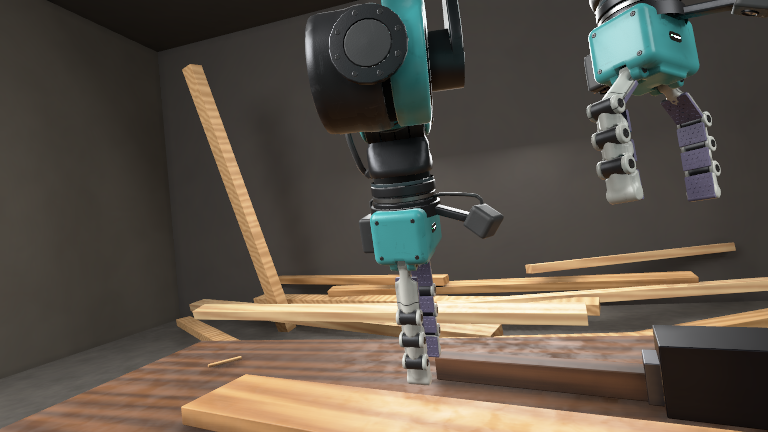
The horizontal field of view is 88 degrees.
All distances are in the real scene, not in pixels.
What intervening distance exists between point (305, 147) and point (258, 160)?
44.9cm

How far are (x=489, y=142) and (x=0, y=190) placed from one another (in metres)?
3.128

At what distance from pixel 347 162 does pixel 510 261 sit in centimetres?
144.5

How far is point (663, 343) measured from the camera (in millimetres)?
505

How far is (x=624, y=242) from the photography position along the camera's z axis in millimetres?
2658

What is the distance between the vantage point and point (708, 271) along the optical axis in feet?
8.303

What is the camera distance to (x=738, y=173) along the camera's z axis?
8.146ft

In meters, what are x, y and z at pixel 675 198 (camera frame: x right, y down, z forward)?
(1.870, -0.112, 2.576)

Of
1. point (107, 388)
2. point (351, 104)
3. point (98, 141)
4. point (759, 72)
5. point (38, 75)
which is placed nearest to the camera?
point (351, 104)

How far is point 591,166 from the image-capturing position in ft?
8.885

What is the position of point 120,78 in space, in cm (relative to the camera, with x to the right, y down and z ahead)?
(-215.8, -112.6, 328.9)

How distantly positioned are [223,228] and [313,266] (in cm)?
91.2

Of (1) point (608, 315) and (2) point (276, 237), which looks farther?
(2) point (276, 237)

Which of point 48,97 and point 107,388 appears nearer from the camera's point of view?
point 107,388

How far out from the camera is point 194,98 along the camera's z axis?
265.7cm

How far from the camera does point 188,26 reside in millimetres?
3298

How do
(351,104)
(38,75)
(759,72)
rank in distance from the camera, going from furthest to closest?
(38,75), (759,72), (351,104)

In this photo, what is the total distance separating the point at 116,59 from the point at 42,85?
0.700 meters

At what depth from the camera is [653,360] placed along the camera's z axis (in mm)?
530

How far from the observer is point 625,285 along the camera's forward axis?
2.196 m

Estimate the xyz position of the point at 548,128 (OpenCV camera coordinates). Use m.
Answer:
(1.139, -0.606, 2.780)

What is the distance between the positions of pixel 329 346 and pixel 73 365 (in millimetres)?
2433

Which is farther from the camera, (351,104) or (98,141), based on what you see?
(98,141)
